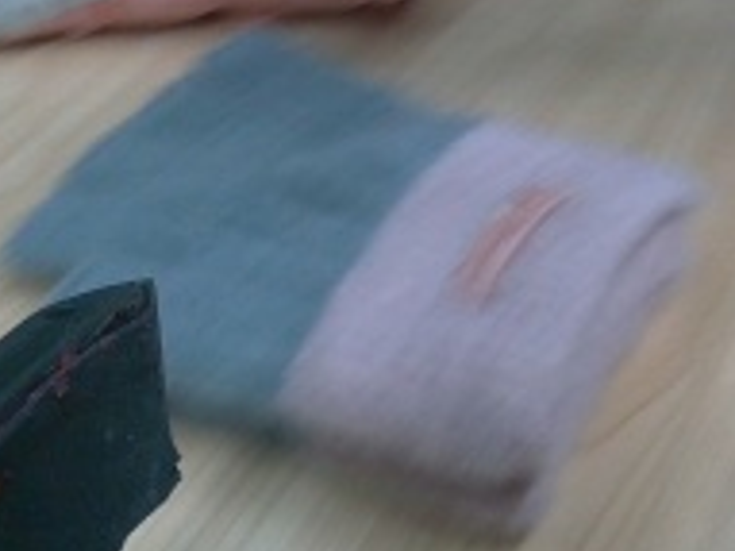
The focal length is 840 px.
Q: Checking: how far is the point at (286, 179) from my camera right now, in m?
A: That's 0.220m.
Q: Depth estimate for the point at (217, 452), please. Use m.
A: Around 0.181m.
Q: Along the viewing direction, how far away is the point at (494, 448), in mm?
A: That's 146mm.
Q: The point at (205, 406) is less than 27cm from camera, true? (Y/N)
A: Y
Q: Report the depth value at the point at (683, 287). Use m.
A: 0.188m.
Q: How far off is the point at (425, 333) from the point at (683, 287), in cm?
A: Somewhere around 7.1cm.
